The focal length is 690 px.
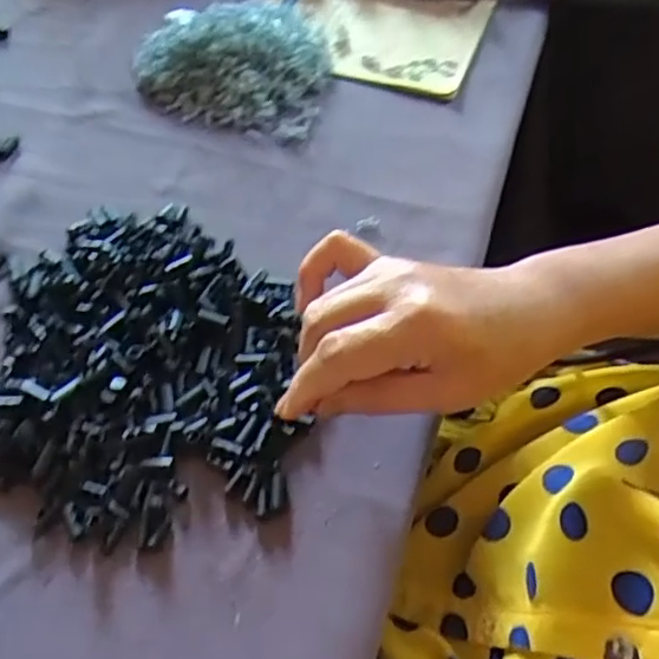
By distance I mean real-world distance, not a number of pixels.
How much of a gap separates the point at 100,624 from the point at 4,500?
0.087 metres

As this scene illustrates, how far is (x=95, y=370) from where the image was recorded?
385 millimetres

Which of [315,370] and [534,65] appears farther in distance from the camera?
[534,65]

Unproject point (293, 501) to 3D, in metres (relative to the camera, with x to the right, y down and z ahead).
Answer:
(-0.019, 0.088, 0.362)

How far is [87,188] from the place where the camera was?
0.497 metres

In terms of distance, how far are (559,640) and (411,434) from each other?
11.4 cm

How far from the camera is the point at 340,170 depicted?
0.503 metres

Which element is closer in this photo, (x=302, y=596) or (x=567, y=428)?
(x=302, y=596)

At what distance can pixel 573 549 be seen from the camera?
13.65 inches

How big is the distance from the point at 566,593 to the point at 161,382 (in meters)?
0.232

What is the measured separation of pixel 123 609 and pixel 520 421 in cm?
25.3

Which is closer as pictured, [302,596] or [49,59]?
[302,596]

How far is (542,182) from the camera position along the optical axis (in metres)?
0.718

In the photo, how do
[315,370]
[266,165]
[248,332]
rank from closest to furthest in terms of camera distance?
[315,370]
[248,332]
[266,165]

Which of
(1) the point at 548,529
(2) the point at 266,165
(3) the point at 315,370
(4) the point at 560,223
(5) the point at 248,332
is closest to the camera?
(3) the point at 315,370

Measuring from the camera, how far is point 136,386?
15.17 inches

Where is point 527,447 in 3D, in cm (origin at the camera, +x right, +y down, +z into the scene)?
(11.6, 6.9, 42.9)

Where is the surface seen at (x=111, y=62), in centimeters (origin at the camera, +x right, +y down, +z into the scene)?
(-18.8, -23.1, 56.5)

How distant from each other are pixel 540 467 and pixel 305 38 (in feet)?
1.252

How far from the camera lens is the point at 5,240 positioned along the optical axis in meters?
0.461

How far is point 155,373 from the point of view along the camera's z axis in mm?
394

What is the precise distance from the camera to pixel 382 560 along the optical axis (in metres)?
0.350

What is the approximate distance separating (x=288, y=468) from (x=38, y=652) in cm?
14.8
